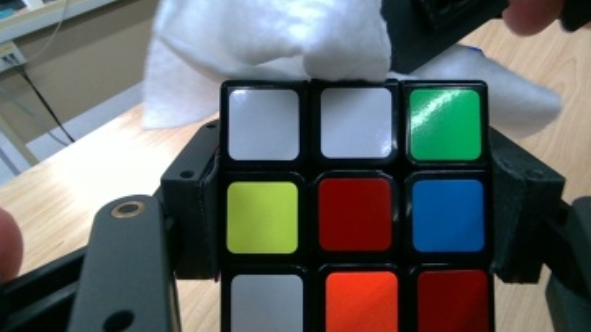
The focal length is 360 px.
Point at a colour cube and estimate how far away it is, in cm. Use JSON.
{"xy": [356, 210], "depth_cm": 7.9}
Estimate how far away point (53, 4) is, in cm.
129.2
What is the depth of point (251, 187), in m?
0.080
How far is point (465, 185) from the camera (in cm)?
7.8
